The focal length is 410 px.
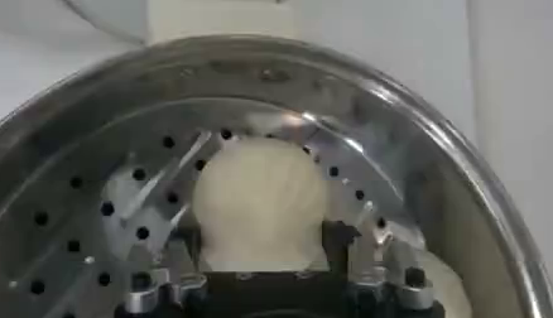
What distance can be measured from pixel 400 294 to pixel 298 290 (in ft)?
0.10

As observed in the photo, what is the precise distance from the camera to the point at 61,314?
0.657 ft

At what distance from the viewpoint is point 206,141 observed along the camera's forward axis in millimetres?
240

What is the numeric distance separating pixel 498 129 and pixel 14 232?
0.50m

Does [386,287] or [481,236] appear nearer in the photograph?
[386,287]

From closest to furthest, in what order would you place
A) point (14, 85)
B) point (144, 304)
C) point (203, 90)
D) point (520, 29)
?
point (144, 304) < point (203, 90) < point (14, 85) < point (520, 29)

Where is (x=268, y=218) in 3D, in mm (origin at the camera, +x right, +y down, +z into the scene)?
(-4, 27, 189)

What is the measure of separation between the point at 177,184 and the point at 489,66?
443 millimetres

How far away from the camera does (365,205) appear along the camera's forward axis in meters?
0.25

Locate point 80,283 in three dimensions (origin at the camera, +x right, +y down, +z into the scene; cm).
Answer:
(-10.1, 6.4, 20.6)

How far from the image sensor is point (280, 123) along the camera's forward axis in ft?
0.82

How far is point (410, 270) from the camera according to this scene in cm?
14.0

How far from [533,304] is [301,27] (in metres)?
0.34

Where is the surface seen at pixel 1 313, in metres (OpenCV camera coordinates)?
(-0.132, 0.074, 0.190)

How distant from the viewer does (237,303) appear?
12.4cm

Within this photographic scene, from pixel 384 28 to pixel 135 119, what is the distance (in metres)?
0.36

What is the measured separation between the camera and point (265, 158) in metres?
0.20

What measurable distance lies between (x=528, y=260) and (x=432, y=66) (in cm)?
34.0

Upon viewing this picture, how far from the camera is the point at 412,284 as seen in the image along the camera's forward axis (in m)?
0.14

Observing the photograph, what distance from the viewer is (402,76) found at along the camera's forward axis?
48.5cm

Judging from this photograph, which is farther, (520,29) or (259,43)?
(520,29)

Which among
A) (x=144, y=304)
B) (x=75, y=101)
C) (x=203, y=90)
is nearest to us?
(x=144, y=304)

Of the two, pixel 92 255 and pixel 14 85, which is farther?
pixel 14 85
